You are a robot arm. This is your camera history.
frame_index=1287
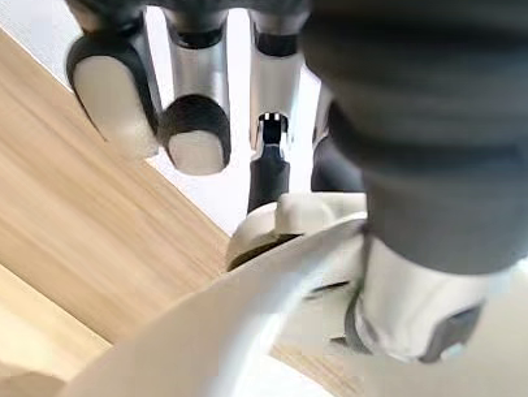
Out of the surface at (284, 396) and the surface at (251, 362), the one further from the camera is the surface at (284, 396).
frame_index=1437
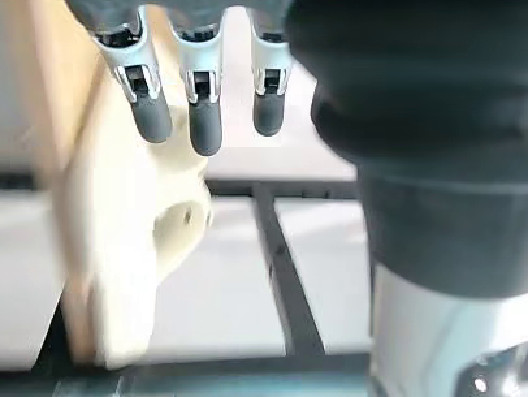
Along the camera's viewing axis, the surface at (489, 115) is 5.0 cm out.
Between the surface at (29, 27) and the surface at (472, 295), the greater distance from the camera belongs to the surface at (29, 27).
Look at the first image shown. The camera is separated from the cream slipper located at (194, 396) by 5.9 cm.
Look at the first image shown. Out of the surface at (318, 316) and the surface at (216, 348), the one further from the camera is the surface at (318, 316).
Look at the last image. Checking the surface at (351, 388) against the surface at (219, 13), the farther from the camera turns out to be the surface at (351, 388).
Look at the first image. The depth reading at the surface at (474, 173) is 5.4 cm.
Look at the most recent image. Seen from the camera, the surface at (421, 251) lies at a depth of 6.3 cm.
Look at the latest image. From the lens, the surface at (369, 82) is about 5.5 cm away.
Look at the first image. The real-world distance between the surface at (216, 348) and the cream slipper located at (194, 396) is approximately 0.8 cm.
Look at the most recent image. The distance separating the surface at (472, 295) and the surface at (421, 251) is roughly 1.0 cm.
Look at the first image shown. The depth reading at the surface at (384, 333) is 7.6 cm.
